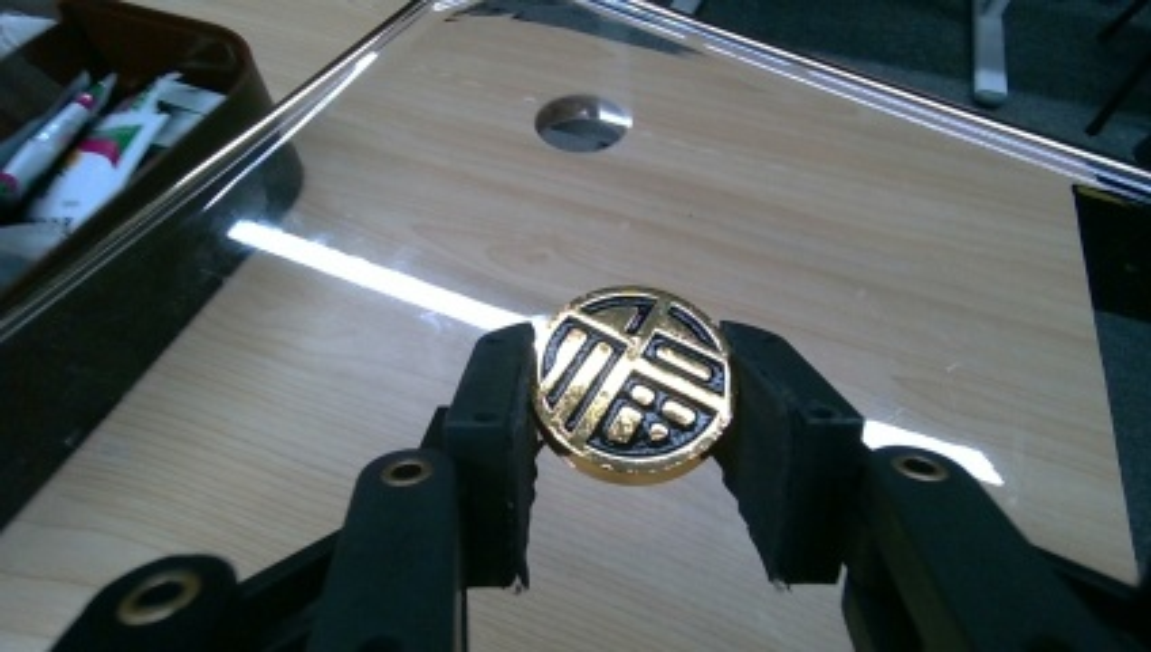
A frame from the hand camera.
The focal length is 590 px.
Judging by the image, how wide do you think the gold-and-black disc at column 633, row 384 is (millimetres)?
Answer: 29
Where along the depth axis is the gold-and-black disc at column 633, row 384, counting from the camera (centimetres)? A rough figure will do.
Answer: 9
